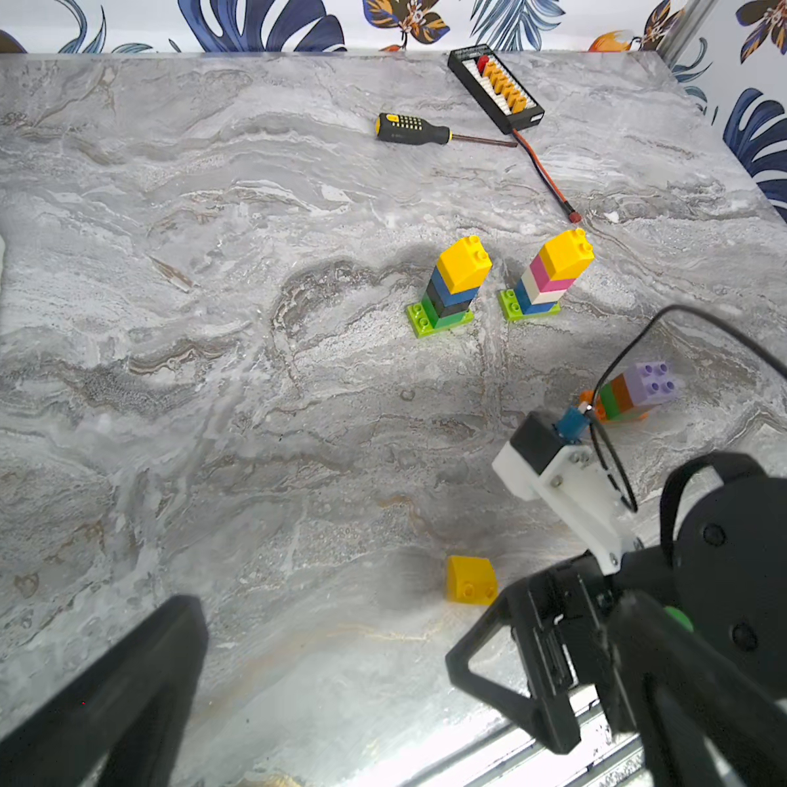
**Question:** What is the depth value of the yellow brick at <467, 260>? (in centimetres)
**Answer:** 37.2 centimetres

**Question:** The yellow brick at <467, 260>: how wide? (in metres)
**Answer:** 0.042 metres

